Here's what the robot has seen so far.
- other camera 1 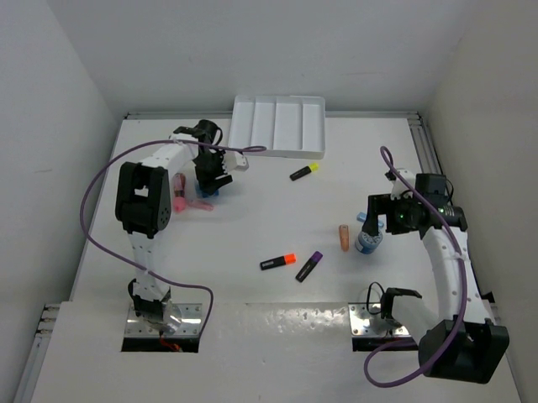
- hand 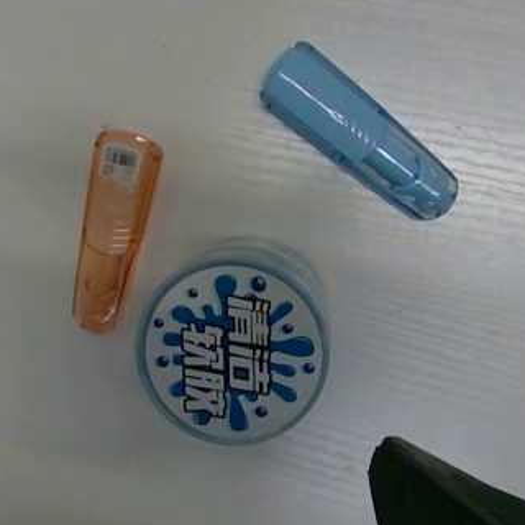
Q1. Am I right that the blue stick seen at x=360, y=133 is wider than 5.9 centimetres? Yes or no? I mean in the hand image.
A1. No.

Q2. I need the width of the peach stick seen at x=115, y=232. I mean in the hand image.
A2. My estimate is 2.5 centimetres.

